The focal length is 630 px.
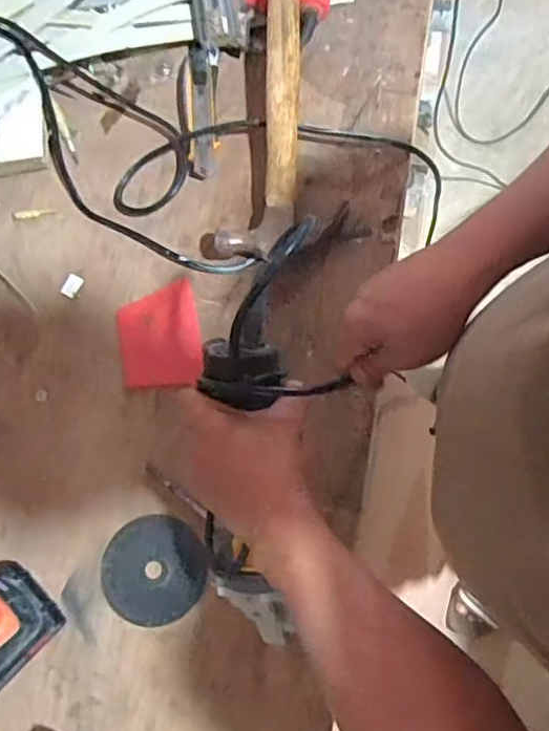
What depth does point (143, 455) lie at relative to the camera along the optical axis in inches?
25.88

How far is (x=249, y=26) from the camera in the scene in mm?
717

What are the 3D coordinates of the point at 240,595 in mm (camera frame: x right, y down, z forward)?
(-22, 189, 514)

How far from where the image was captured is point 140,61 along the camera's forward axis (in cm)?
75.4

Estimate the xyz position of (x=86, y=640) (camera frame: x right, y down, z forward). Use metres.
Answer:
(-0.167, 0.260, 0.616)

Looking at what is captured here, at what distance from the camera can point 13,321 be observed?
0.698 metres

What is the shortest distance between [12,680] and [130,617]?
11.7 centimetres

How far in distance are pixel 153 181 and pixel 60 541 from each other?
1.244 ft

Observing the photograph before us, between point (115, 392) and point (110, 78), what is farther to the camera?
point (110, 78)

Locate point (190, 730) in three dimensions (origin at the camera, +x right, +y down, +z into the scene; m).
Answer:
(-0.069, 0.331, 0.573)

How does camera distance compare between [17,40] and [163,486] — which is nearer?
[163,486]

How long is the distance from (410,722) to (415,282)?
263 millimetres

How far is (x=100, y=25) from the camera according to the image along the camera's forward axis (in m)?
0.743

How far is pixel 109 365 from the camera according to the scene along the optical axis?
2.267 ft

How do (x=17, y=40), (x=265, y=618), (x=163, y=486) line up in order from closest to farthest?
(x=265, y=618), (x=163, y=486), (x=17, y=40)

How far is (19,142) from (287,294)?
34.1 cm

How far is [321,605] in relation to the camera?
38.8 centimetres

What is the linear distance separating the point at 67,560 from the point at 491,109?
147.1 cm

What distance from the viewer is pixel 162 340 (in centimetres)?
64.5

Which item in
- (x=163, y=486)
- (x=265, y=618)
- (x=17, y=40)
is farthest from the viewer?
(x=17, y=40)

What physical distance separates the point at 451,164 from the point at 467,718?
1.329m

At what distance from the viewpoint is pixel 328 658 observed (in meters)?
0.374

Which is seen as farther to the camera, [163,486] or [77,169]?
[77,169]
